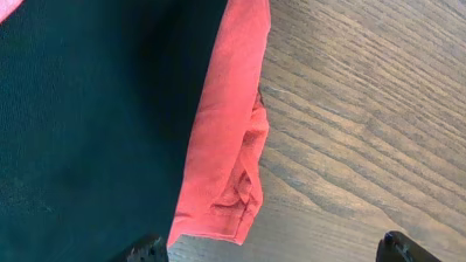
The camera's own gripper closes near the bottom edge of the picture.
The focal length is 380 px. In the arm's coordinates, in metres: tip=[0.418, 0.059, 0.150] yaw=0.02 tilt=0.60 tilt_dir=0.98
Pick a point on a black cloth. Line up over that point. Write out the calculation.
Black cloth: at (43, 130)
Where the gripper would land: (184, 179)
Offset right in the picture ≈ -0.072 m
Offset up in the picture ≈ 0.027 m
Picture right, in the arm's axes = (cos(yaw), sin(yaw)) = (cos(0.02), sin(0.02)) = (1.000, 0.020)
Picture up, in the arm's axes = (-sin(yaw), cos(yaw)) = (-0.020, 1.000)
Move = offset right · picture right + offset up · picture up = -0.072 · (1.000, 0.020) + 0.027 · (-0.020, 1.000) = (-0.073, 0.026) m
Target = tip + move = (0.418, 0.059) + (-0.073, 0.026) = (0.345, 0.085) m
Length of the move = √((-0.073)² + 0.026²) = 0.077 m
Lined up to begin with (within 0.02 m)? 0.077 ≥ 0.02, so no
